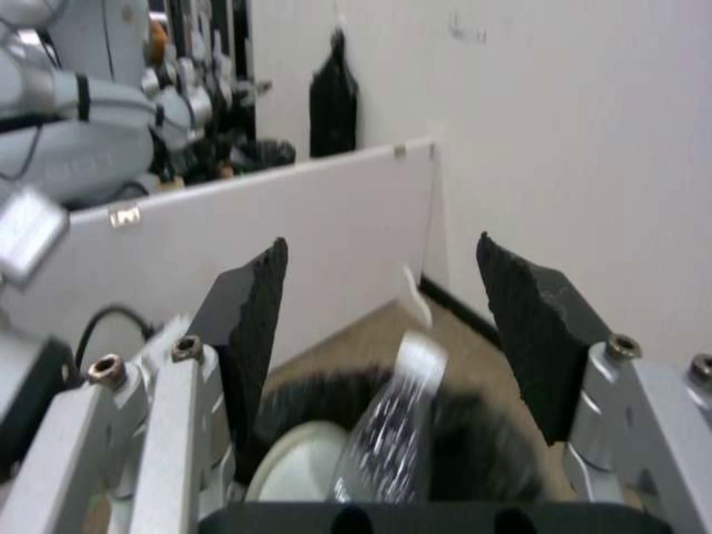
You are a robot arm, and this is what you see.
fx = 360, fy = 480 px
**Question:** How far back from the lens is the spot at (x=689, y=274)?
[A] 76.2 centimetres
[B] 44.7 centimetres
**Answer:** A

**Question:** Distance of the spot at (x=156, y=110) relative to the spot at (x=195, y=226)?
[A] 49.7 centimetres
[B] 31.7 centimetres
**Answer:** B

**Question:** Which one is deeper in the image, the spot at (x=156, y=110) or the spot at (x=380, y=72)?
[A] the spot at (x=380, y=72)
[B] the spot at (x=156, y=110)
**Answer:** A

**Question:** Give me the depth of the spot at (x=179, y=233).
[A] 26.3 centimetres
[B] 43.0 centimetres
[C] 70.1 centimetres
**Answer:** C

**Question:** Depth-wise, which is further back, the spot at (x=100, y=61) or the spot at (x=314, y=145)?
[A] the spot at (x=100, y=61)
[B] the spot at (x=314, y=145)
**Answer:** B

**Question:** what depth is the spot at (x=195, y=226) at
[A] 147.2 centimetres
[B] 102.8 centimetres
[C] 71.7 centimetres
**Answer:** C

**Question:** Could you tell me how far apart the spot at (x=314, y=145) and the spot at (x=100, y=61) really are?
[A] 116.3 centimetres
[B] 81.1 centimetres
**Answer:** B

